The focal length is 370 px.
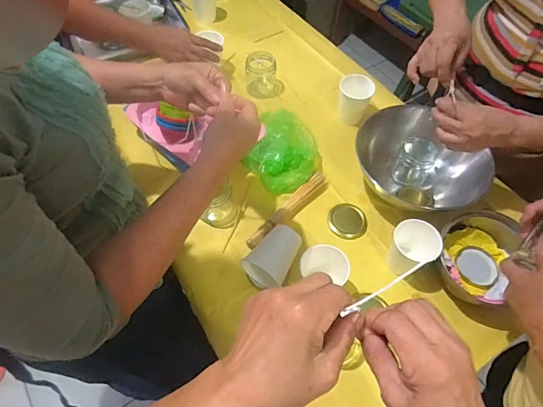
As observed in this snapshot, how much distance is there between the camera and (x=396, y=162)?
2.383 ft

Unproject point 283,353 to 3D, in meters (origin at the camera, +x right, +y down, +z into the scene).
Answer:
(0.008, 0.100, 0.249)

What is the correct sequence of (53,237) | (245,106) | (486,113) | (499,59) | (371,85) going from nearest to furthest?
1. (53,237)
2. (245,106)
3. (486,113)
4. (499,59)
5. (371,85)

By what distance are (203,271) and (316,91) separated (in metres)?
0.479

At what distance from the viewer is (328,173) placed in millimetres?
753

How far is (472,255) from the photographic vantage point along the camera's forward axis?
63.3cm

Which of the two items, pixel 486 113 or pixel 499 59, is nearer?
pixel 486 113

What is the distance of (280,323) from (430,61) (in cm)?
49.3

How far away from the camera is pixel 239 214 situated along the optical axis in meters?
0.684

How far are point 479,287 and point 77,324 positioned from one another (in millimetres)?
585

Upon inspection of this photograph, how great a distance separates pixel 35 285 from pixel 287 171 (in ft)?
1.611

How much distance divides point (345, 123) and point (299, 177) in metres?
0.180

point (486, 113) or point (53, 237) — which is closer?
point (53, 237)

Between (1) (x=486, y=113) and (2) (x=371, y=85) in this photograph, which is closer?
(1) (x=486, y=113)

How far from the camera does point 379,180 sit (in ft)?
2.455

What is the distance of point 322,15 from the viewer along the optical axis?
170.4 centimetres

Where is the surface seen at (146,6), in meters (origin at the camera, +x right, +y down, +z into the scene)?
(-0.284, -0.450, 0.852)

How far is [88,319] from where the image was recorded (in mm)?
321

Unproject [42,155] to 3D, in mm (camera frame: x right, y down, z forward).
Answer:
(-193, -41, 315)

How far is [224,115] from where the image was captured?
17.70 inches

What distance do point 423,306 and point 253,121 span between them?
0.287 meters

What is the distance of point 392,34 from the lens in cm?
156.2

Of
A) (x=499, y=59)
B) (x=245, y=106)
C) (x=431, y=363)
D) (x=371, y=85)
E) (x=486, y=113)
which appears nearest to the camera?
(x=431, y=363)
